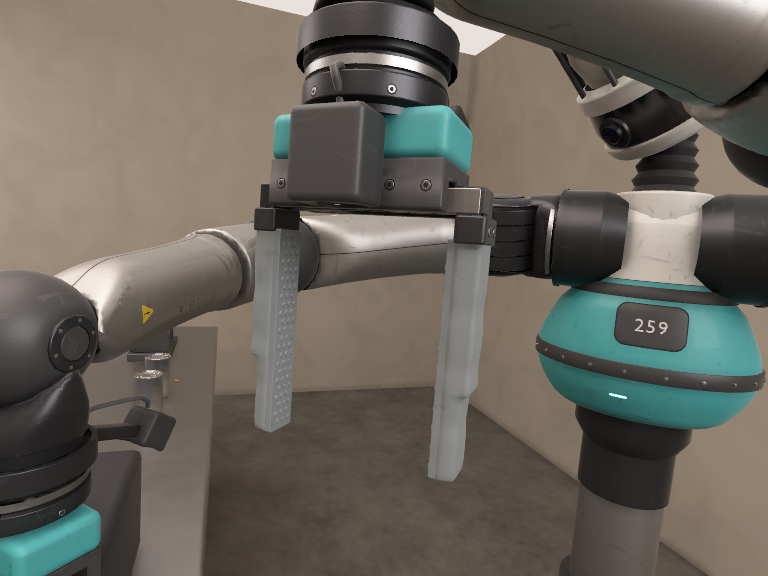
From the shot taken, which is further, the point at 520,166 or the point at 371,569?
the point at 520,166

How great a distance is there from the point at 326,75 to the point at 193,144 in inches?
150.79

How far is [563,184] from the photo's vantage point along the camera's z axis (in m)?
3.071

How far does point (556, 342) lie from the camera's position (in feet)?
1.798

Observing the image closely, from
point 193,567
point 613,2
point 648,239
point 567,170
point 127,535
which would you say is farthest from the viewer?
point 567,170

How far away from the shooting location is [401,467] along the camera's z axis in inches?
112.93

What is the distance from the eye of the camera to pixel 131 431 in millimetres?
297

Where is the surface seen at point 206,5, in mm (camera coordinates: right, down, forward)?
(-1345, -2140, 3473)

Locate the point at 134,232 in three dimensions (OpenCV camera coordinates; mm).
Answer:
(-1908, -424, 3507)

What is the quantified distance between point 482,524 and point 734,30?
254.5 cm

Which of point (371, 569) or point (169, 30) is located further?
point (169, 30)

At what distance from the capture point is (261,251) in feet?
0.723

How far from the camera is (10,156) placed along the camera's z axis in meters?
3.198

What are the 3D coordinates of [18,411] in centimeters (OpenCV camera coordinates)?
(-17.3, 5.8, 21.7)

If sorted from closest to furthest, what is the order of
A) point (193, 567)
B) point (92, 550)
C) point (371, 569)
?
point (92, 550)
point (193, 567)
point (371, 569)

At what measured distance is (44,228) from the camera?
10.876 ft

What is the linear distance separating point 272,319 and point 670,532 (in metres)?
2.789

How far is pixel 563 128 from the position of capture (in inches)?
121.64

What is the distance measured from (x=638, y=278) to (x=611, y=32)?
0.357m

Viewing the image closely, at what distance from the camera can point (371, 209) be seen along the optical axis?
0.621 feet

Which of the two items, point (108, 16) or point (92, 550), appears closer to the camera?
point (92, 550)

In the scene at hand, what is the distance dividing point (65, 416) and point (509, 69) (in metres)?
4.107

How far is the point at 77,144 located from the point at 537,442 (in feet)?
12.878
